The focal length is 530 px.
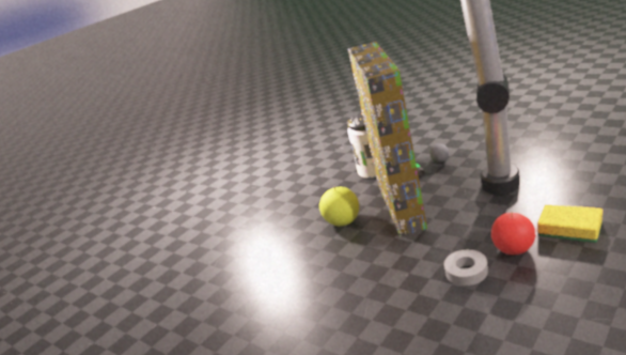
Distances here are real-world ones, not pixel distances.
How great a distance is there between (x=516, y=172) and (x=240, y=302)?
0.570 m

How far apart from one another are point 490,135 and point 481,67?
5.12 inches

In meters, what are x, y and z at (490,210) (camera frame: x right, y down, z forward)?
(0.335, 0.061, 0.969)

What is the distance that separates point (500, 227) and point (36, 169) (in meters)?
1.579

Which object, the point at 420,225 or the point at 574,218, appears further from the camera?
the point at 420,225

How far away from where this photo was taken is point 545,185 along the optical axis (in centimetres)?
99.2

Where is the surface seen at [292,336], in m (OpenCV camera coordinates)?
(-0.032, 0.247, 0.817)

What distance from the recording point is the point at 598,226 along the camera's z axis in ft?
2.680

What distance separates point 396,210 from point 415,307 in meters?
0.204

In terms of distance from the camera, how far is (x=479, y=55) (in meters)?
0.897

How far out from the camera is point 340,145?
4.570 ft

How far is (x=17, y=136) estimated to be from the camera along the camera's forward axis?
2.262 m

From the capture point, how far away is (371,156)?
1.162m

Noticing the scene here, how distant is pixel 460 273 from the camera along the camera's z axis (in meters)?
0.811

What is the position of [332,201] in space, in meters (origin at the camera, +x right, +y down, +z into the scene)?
(0.039, 0.046, 1.018)

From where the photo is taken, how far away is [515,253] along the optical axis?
2.706 ft

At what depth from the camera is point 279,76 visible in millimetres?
2102

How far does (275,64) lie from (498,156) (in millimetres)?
1457

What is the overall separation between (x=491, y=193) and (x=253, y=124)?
895 millimetres
